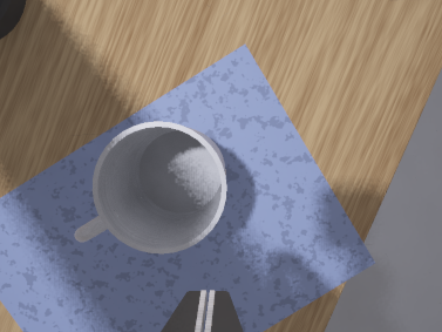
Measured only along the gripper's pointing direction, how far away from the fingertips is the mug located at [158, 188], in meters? 0.179
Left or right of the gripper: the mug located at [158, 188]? left
